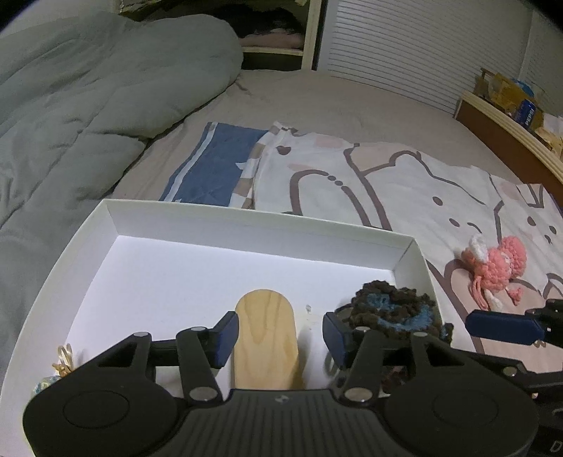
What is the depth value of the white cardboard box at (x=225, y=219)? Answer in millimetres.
About 229 millimetres.

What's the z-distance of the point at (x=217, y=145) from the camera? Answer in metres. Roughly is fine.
It's about 0.39 metres away.

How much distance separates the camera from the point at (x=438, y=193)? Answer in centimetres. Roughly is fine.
I'd say 36 centimetres.

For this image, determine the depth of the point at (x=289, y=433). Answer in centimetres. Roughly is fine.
Maybe 5 centimetres.

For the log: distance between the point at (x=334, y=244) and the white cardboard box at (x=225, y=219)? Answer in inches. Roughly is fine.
Straight line: 4 inches.

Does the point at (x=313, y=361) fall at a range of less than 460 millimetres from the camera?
Yes.

